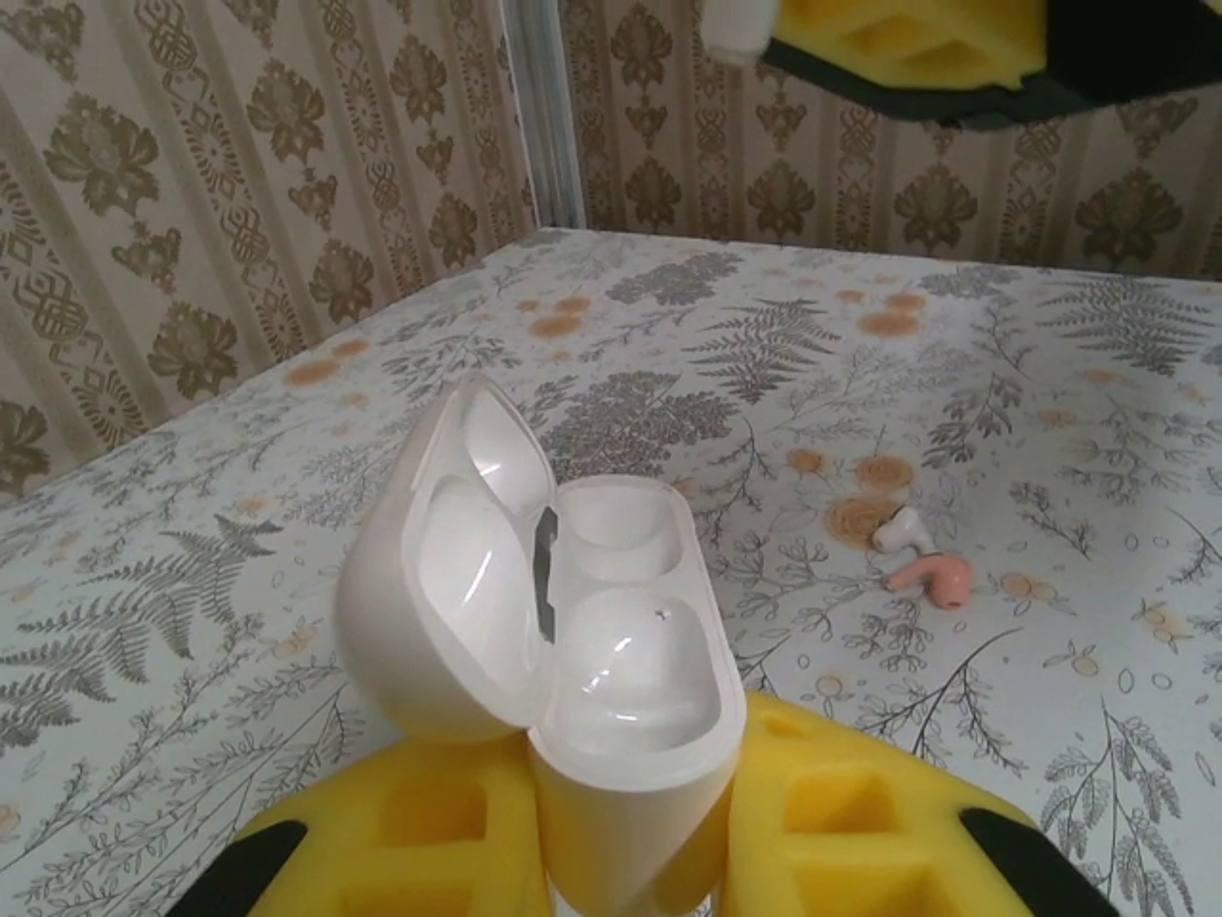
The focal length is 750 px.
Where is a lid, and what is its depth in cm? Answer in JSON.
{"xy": [443, 612], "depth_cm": 6.4}
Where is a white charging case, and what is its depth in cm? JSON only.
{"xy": [506, 602], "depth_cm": 7.3}
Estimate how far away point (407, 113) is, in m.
0.661
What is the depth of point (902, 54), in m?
0.098
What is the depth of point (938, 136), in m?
0.603
